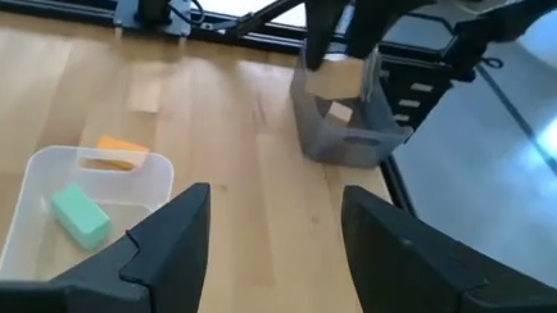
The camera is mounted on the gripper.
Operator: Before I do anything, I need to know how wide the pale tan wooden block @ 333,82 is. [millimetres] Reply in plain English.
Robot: The pale tan wooden block @ 333,82 has a width of 42 millimetres.
